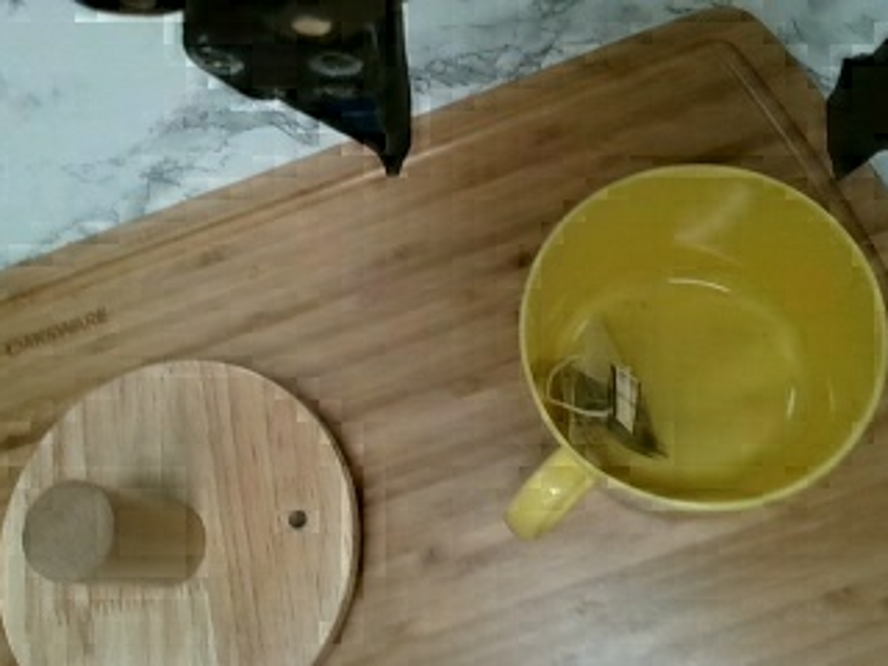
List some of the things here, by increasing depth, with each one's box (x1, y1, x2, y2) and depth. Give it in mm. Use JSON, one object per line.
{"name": "tea bag", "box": [547, 316, 666, 458], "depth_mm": 298}
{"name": "yellow mug", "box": [508, 164, 888, 538], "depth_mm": 327}

